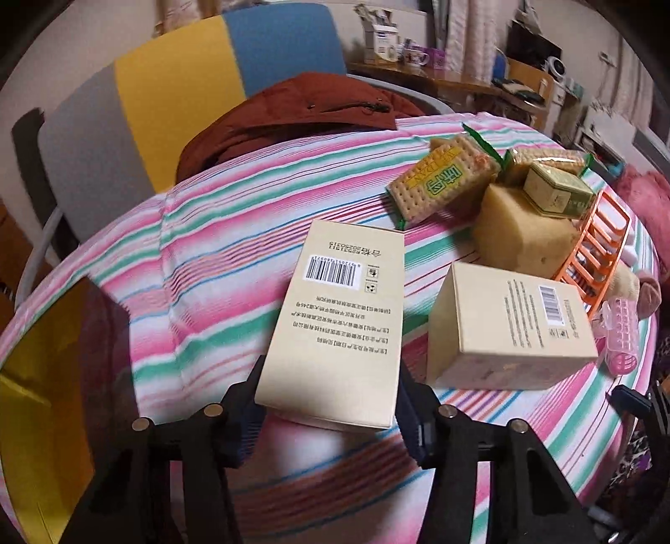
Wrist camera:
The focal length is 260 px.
Which is the more faraway one, the surface at <480, 334> or the surface at <290, 433>? Use a full sentence.
Answer: Of the two, the surface at <480, 334> and the surface at <290, 433>, the farther is the surface at <290, 433>.
The long beige box near <339, 318> to the surface at <290, 433>, how far? Use a full sentence.
Answer: The estimated distance from the surface at <290, 433> to the long beige box near <339, 318> is 7.4 cm.
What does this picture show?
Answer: A gripper reaches toward a beige box on a table with a striped cloth, with other household items and a chair with a jacket on it nearby.
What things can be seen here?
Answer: Beige boxes, packaged items, an orange slotted object, a pink plastic item, a striped tablecloth, a chair, a jacket, a gold-lined container and a black gripper.
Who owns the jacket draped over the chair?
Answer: The photo can't tell who owns it.
